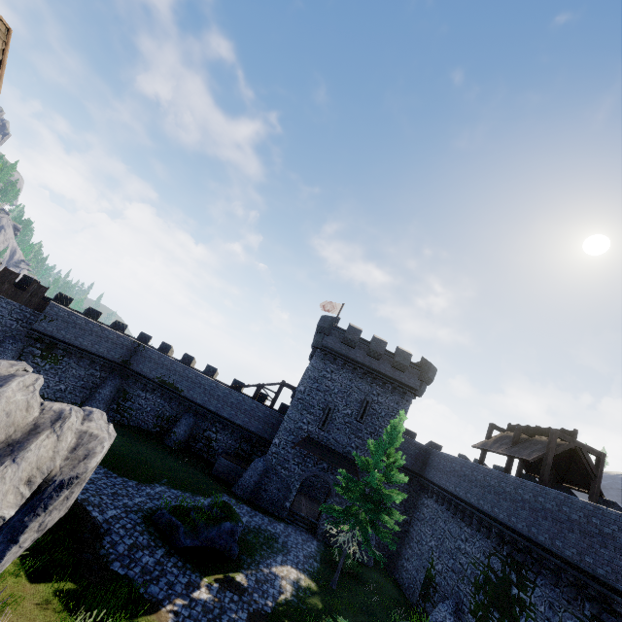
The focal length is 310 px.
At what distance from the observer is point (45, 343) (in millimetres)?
27078

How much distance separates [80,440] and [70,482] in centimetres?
89

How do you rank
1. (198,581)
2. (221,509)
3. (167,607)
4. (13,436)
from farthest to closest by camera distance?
(221,509) > (198,581) > (167,607) > (13,436)

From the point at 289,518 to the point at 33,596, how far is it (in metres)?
19.5

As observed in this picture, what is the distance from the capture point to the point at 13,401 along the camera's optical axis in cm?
540

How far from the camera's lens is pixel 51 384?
1094 inches

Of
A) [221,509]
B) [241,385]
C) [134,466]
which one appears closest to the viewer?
[221,509]

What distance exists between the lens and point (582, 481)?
18.3m

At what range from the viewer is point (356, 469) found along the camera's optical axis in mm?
26234

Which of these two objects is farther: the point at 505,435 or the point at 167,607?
the point at 505,435

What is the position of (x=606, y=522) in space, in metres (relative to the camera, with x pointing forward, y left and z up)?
(12.50, -11.89, -8.50)

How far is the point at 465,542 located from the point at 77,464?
23567 millimetres

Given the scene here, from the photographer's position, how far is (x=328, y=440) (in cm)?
2719

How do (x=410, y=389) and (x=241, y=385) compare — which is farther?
(x=241, y=385)

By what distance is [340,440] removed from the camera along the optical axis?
27.2 meters

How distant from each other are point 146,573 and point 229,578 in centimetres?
390

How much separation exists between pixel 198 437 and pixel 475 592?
24.0 m

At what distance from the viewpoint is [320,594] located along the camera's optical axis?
16.7m

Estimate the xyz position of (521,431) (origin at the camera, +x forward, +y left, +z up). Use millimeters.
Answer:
(20781, -14060, -8020)

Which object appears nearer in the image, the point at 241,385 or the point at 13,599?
the point at 13,599

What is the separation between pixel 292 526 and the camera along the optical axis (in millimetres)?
24484

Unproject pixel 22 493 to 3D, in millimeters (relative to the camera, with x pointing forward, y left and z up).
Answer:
(4938, 4575, -2893)

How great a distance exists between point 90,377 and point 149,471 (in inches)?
564
